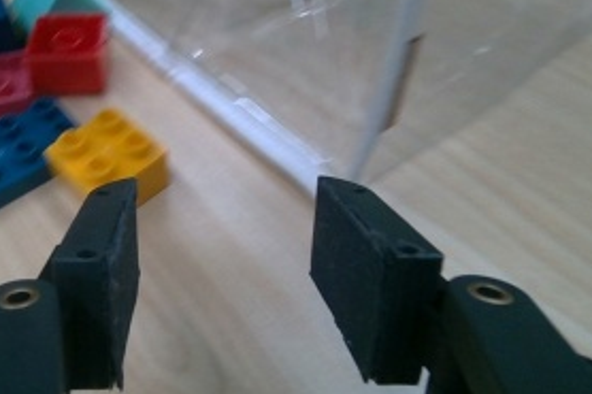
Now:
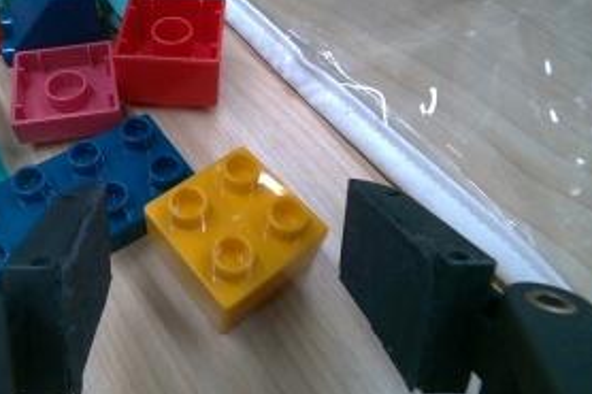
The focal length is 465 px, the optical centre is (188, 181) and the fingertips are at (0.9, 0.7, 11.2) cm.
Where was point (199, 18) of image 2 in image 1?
[86, 29]
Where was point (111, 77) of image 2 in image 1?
[26, 75]
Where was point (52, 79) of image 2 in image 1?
out of view
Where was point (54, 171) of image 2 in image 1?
out of view
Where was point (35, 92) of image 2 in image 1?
out of view
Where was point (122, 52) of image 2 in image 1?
[32, 55]
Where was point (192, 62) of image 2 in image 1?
[83, 59]
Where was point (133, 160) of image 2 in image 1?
[41, 126]
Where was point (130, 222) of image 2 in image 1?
[39, 166]
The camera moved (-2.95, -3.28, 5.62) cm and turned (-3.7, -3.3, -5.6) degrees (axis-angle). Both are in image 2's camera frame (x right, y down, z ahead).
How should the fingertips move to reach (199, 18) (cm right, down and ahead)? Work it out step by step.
Same point in image 1: (86, 29)
Lens distortion: small
Corrected for the turn = (86, 29) rotated by (3.7, 3.3, 5.6) degrees = (129, -11)
Parallax in x = 129 - 199 = -70 px
Pixels from centre = 129 - 188 = -59 px
Depth = (focal length × move right - pixels from centre × move ahead) / parallax = (465 × (-2.95) - (-59) × 5.62) / (-70) = (-1371.75 - (-331.58)) / (-70) = -1040.17 / (-70) = 14.9 cm
Right of the camera = (x - centre x) × depth / focal length = (199 - 188) × 14.9 / 465 = 0.4 cm
Down from the camera = (y - centre y) × depth / focal length = (18 - 181) × 14.9 / 465 = -5.2 cm
From the fingertips = (right, down, depth) - fingertips = (0.4, -5.2, 14.9) - (0.9, 0.7, 11.2) = (-0.5, -5.9, 3.7) cm
If I closed now, would that point be between the fingertips? no
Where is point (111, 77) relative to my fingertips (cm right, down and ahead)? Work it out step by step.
Same point in image 1: (26, 75)
Lens distortion: small
Corrected for the turn = (26, 75) rotated by (3.7, 3.3, 5.6) degrees = (65, 31)
Parallax in x = 65 - 111 = -46 px
Pixels from centre = 65 - 188 = -123 px
Depth = (focal length × move right - pixels from centre × move ahead) / parallax = (465 × (-2.95) - (-123) × 5.62) / (-46) = (-1371.75 - (-691.26)) / (-46) = -680.49 / (-46) = 14.8 cm
Right of the camera = (x - centre x) × depth / focal length = (111 - 188) × 14.8 / 465 = -2.5 cm
Down from the camera = (y - centre y) × depth / focal length = (77 - 181) × 14.8 / 465 = -3.3 cm
From the fingertips = (right, down, depth) - fingertips = (-2.5, -3.3, 14.8) - (0.9, 0.7, 11.2) = (-3.4, -4.0, 3.6) cm
If I closed now, would that point be between the fingertips? no
